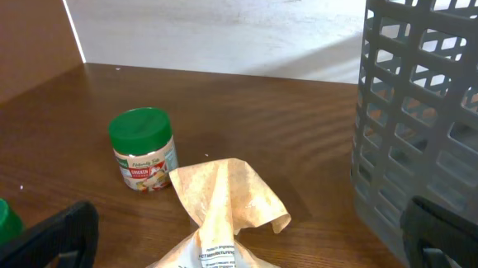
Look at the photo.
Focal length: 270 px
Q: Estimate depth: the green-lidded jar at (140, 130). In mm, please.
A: 294
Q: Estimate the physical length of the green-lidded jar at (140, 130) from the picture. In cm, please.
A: 10.0
